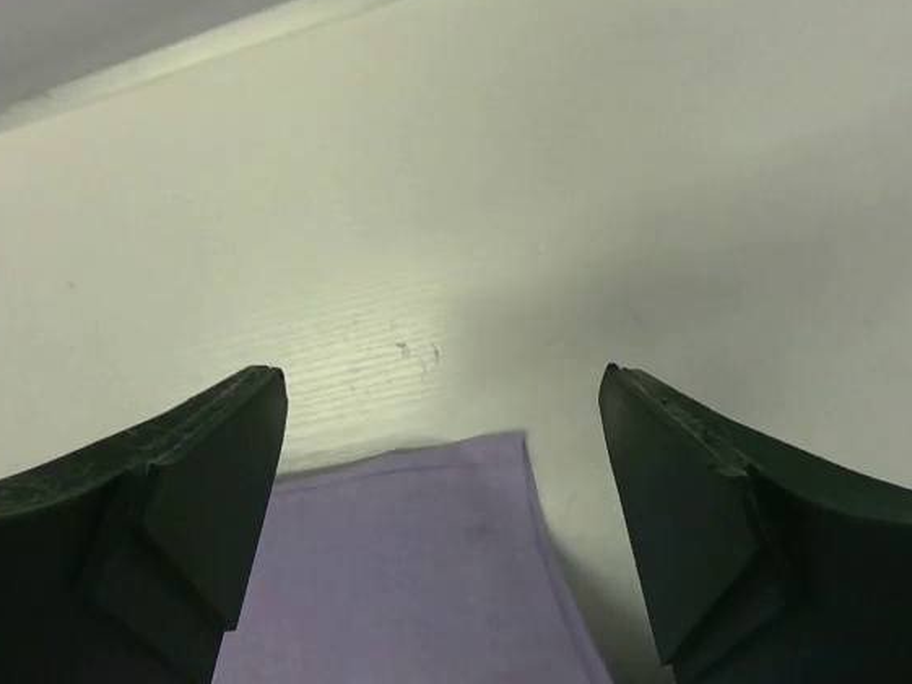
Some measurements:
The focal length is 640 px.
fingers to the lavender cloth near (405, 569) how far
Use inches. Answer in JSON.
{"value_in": 8}
